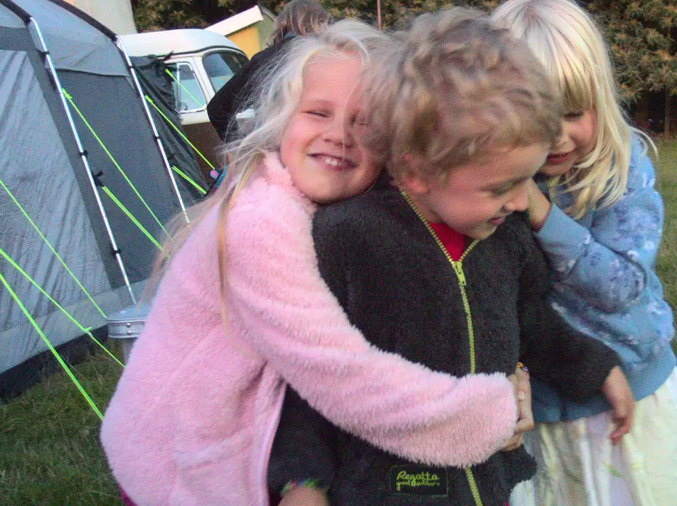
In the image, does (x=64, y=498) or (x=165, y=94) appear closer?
(x=64, y=498)

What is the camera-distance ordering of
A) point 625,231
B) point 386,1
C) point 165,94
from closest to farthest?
point 625,231 → point 165,94 → point 386,1

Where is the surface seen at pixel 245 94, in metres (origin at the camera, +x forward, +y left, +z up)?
(3.93, 0.42, 0.72)

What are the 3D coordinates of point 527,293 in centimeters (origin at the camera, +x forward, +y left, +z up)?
(140, -31, -7)

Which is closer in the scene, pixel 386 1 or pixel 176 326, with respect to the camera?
pixel 176 326

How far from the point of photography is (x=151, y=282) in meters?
1.58

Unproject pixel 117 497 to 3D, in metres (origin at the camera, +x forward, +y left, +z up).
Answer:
(2.73, 0.67, -0.75)

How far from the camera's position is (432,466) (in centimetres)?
124

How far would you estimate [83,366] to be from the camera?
4275mm

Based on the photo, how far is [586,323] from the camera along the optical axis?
4.85 feet

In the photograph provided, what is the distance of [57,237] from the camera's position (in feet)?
15.3

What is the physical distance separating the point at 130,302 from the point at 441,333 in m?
3.97

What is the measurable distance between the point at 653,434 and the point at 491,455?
1.61 ft

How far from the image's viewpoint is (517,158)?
1138 mm

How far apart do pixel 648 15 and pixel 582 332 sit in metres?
14.6

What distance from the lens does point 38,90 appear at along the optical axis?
4.83 metres

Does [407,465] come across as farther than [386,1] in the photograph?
No

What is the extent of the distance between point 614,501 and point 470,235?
28.7 inches

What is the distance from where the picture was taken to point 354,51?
1.36 metres

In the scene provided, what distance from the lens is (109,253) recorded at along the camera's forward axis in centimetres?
500

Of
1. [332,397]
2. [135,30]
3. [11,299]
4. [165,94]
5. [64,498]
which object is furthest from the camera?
[135,30]

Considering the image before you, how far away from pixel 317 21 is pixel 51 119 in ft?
6.01

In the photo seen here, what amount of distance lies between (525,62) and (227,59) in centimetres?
892
